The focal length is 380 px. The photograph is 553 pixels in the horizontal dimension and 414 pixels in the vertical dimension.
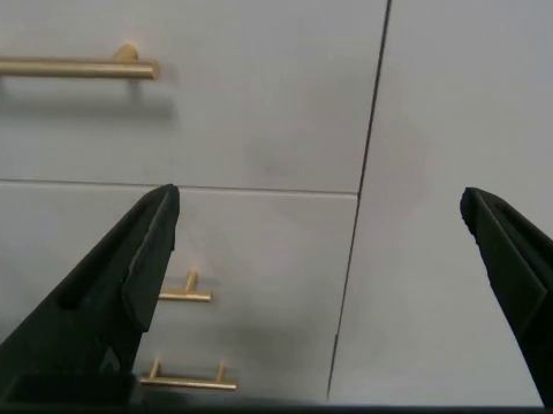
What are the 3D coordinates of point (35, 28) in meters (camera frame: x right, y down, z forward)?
(-0.143, -0.107, 0.229)

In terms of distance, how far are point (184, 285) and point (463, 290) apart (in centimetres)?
30.6

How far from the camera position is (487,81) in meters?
0.232

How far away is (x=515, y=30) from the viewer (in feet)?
0.685

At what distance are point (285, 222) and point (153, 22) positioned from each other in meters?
0.185

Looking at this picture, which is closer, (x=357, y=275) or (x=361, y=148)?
(x=361, y=148)

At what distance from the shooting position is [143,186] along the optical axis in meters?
0.318

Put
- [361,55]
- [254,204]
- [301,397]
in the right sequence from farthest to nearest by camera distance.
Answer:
1. [301,397]
2. [254,204]
3. [361,55]

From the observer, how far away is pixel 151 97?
0.256 m

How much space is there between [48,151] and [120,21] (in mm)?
127

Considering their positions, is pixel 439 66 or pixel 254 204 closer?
pixel 439 66

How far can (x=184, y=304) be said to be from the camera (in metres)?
0.443

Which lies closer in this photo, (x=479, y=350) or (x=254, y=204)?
(x=254, y=204)

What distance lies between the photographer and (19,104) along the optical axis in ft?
0.871

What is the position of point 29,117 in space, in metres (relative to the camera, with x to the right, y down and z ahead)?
(-0.175, -0.063, 0.274)

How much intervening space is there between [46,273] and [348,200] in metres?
0.330

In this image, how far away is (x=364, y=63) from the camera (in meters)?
0.230

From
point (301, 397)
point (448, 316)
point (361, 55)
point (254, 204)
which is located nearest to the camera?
point (361, 55)

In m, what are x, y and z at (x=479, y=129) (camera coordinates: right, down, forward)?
(0.144, -0.055, 0.258)

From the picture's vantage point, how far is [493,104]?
24.3cm

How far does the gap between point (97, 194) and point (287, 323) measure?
26.9 centimetres

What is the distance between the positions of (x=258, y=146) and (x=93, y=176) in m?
0.138

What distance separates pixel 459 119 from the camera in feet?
0.831
